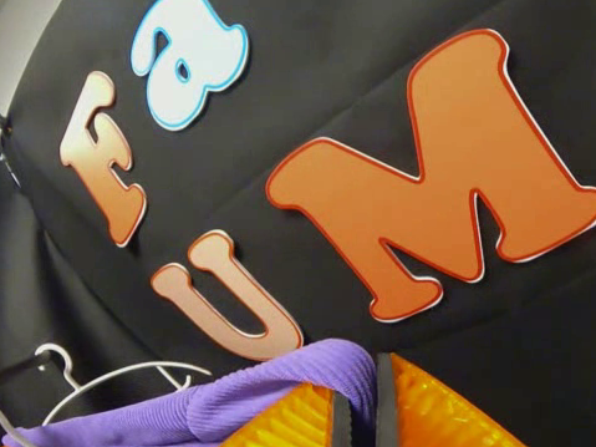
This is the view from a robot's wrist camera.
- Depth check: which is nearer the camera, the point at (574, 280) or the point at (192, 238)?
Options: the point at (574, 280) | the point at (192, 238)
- the point at (574, 280)
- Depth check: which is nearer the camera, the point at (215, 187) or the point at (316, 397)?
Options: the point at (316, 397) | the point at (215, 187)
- the point at (316, 397)
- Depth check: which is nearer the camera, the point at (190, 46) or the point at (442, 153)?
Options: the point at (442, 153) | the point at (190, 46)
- the point at (442, 153)
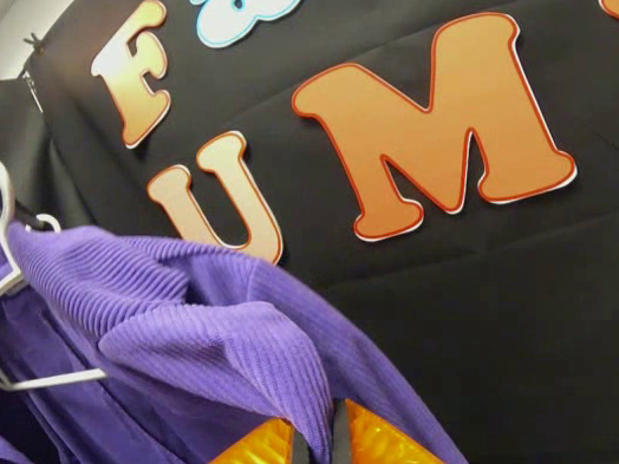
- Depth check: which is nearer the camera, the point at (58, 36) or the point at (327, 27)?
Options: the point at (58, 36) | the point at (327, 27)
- the point at (327, 27)
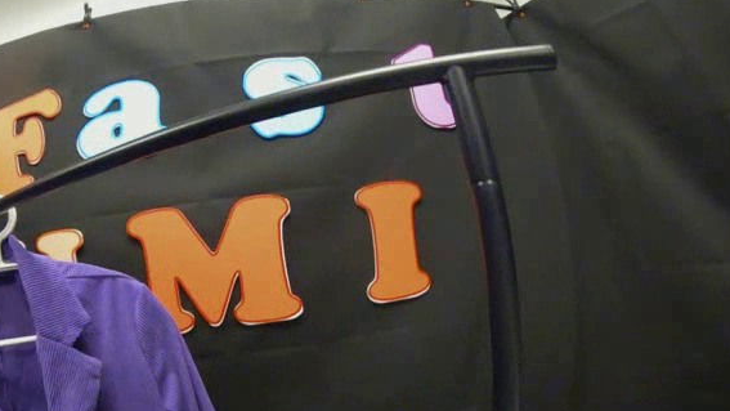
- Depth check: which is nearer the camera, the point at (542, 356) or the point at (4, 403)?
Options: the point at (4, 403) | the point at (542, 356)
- the point at (4, 403)
